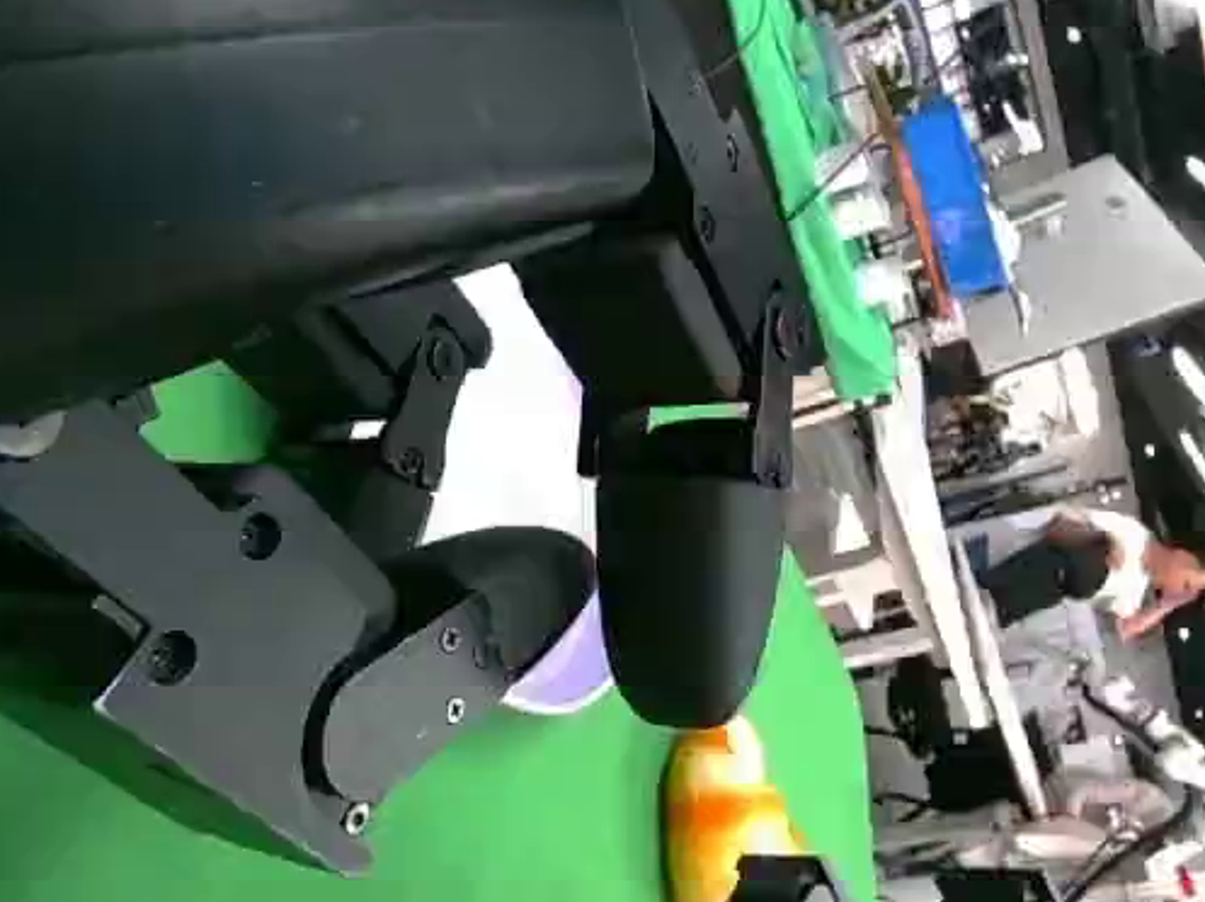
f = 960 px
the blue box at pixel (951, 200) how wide About 7.9 centimetres, judging by the image.
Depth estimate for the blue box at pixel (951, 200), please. The depth is 117.2 centimetres.
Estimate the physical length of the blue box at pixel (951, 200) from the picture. Around 25.1 centimetres, longest side.
